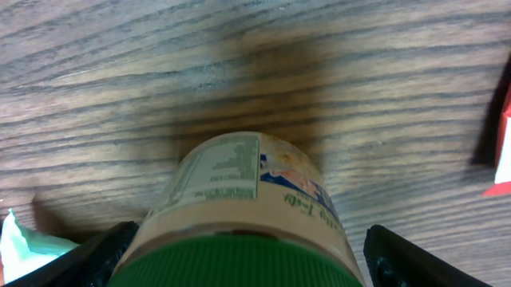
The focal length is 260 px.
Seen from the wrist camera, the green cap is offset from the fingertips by 7 mm to the left.
